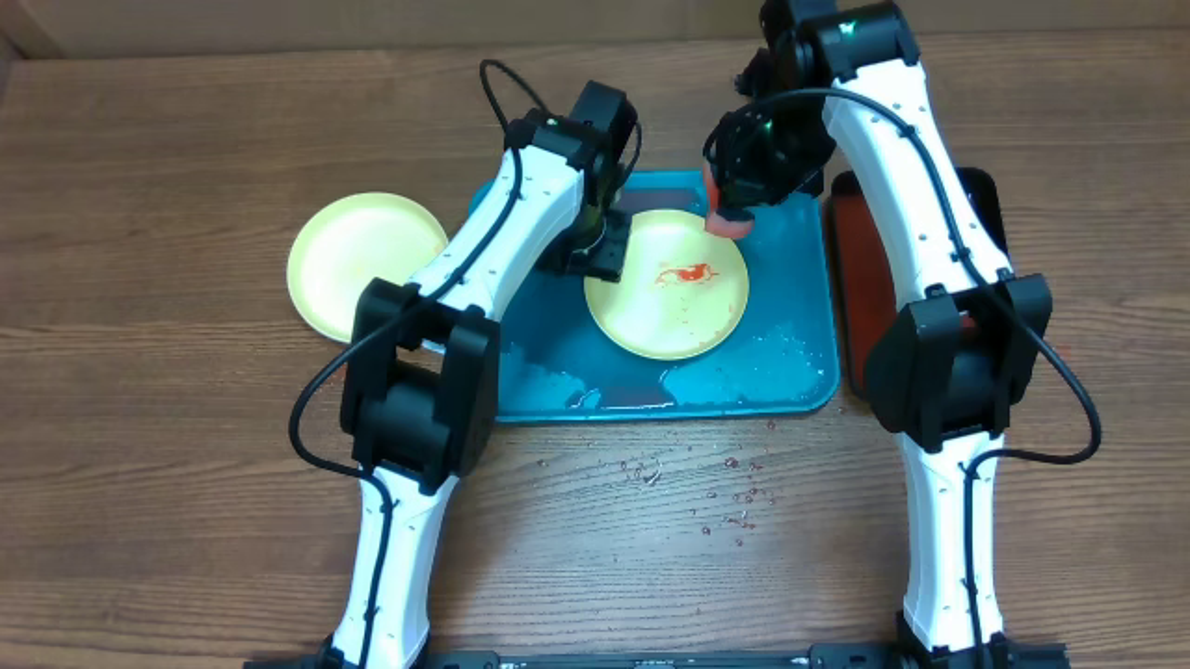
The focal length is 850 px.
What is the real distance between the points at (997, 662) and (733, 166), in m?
0.462
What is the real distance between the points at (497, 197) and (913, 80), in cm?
30.5
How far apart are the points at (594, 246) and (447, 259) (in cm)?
27.3
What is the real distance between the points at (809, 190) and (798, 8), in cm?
16.5
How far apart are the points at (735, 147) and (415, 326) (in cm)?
35.4
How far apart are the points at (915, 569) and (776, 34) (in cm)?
45.5
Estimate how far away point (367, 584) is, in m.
0.633
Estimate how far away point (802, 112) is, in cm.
69.6
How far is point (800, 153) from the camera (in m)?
0.731
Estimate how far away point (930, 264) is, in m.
0.543
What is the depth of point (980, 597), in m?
0.649
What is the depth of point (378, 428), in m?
0.569
